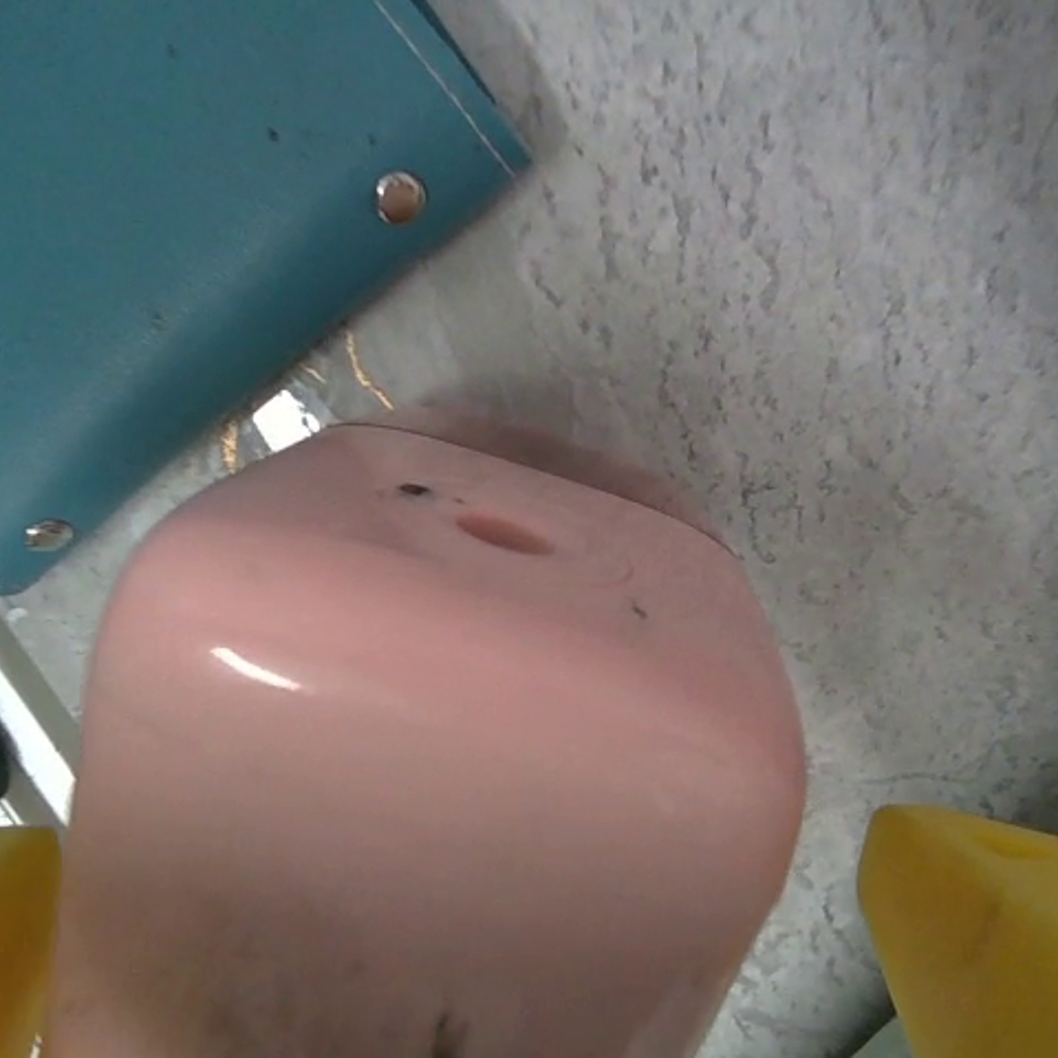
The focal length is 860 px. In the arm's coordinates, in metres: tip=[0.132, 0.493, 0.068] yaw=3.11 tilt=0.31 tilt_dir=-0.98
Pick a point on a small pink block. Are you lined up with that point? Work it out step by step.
Small pink block: at (430, 728)
Spot straight below the gripper: (514, 694)
Error right in the picture ~ 0.004 m
Error up in the picture ~ 0.028 m (as if seen from straight overhead; perspective puts the point's pixel below the landing spot)
Picture right, in the arm's axes = (cos(yaw), sin(yaw)) = (cos(3.11), sin(3.11)) = (-1.000, 0.032)
Picture up, in the arm's axes = (-sin(yaw), cos(yaw)) = (-0.032, -1.000)
Move = error right * picture right + error up * picture up = 0.004 * (-1.000, 0.032) + 0.028 * (-0.032, -1.000) = (-0.005, -0.028) m
New position = tip + move = (0.132, 0.493) + (-0.005, -0.028) = (0.127, 0.465) m
Distance to move = sqrt((-0.005)**2 + (-0.028)**2) = 0.028 m
Lined up (within 0.02 m)? 0.028 >= 0.02, so no
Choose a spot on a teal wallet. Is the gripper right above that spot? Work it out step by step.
Teal wallet: at (120, 221)
Spot straight below the gripper: (514, 694)
Error right in the picture ~ -0.048 m
Error up in the picture ~ 0.072 m
Picture right, in the arm's axes = (cos(yaw), sin(yaw)) = (cos(3.11), sin(3.11)) = (-1.000, 0.032)
Picture up, in the arm's axes = (-sin(yaw), cos(yaw)) = (-0.032, -1.000)
Move = error right * picture right + error up * picture up = -0.048 * (-1.000, 0.032) + 0.072 * (-0.032, -1.000) = (0.046, -0.074) m
New position = tip + move = (0.132, 0.493) + (0.046, -0.074) = (0.178, 0.419) m
Distance to move = sqrt(0.046**2 + (-0.074)**2) = 0.087 m
Lined up (within 0.02 m)? 0.087 >= 0.02, so no
